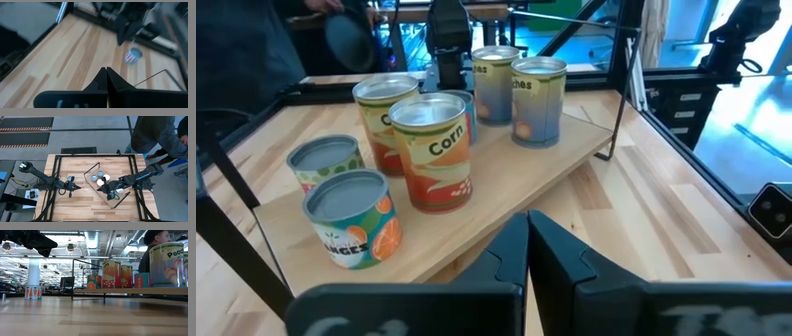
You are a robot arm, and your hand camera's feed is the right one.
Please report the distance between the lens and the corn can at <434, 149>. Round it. Roughly 26 cm.
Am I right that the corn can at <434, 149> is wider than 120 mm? No.
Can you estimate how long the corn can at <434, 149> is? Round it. Roughly 11 cm.
